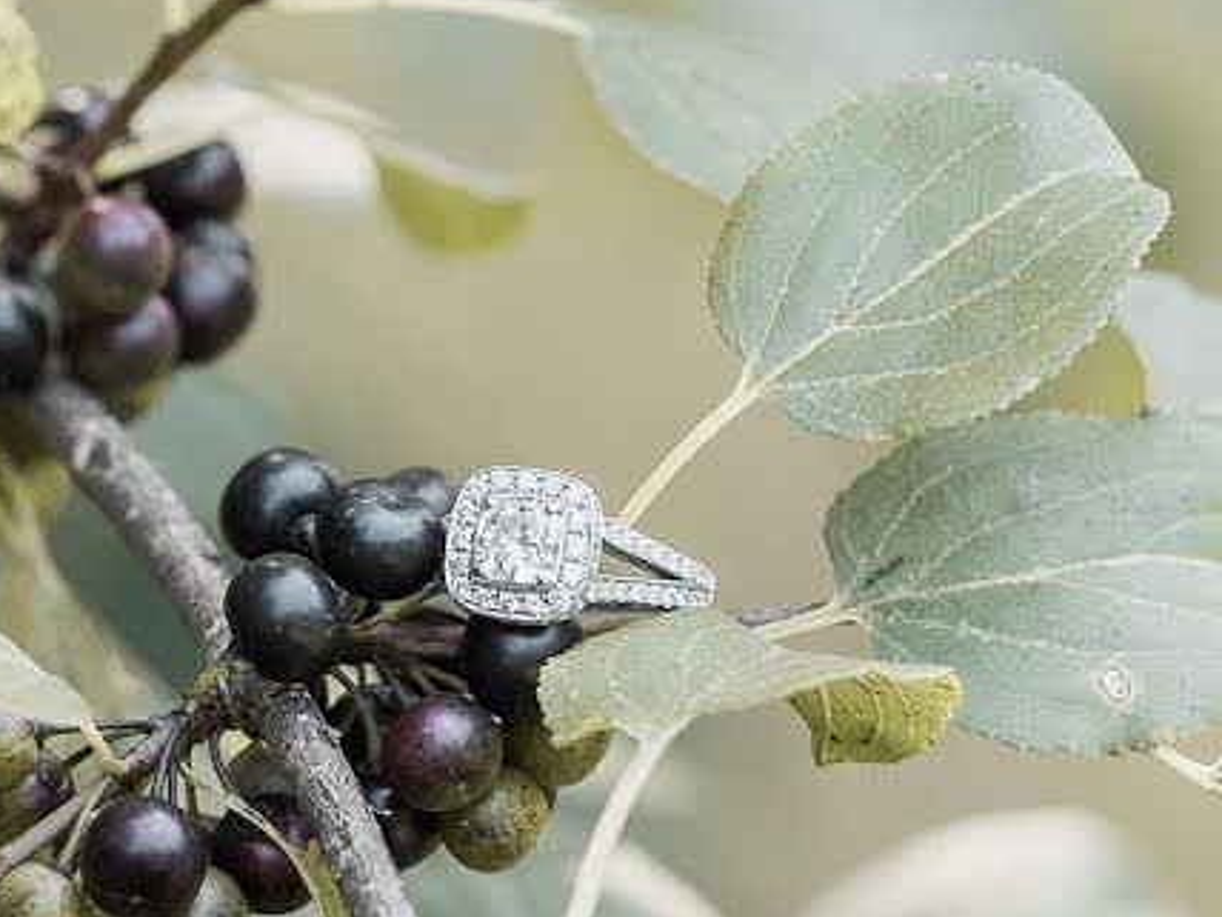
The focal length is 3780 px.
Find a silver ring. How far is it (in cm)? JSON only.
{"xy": [555, 552], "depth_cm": 24.3}
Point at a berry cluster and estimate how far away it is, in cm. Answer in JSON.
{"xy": [389, 661], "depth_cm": 24.3}
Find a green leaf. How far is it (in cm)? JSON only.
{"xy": [932, 252], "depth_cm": 25.0}
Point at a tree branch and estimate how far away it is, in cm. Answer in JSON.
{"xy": [326, 809], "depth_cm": 22.4}
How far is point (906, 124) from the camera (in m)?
0.253
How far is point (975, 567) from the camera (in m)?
0.252
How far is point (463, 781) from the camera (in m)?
0.235
